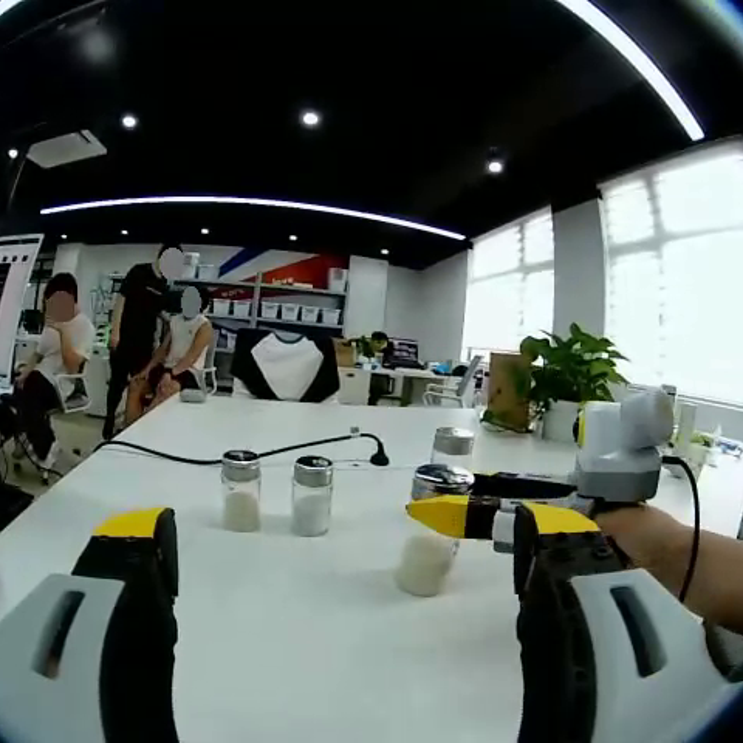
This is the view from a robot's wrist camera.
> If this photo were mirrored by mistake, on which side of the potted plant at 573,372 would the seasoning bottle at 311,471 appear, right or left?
Right
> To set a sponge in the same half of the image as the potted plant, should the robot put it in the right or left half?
Right
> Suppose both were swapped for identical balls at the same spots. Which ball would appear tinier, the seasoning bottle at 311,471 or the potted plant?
The potted plant
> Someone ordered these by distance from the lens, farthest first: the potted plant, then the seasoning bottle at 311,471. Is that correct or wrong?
Correct
